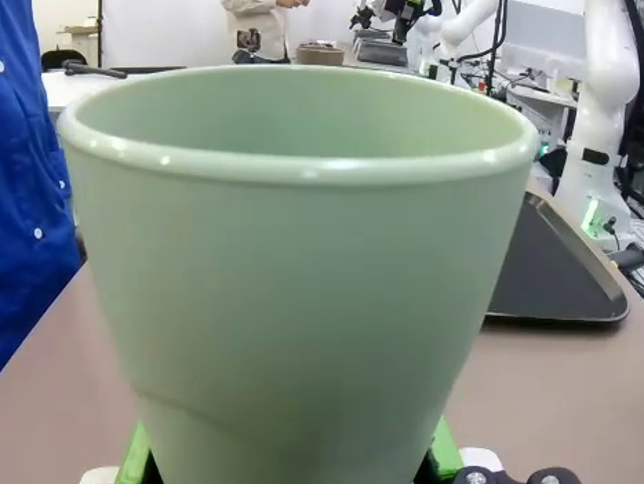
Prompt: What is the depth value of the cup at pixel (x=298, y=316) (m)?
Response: 0.059 m.

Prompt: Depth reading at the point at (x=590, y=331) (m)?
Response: Approximately 0.420 m.

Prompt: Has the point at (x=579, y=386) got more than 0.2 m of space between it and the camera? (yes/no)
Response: Yes.

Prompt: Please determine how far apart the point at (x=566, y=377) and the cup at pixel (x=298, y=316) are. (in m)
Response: 0.378 m or so.

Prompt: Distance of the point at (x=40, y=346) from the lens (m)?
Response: I'd estimate 0.335 m.

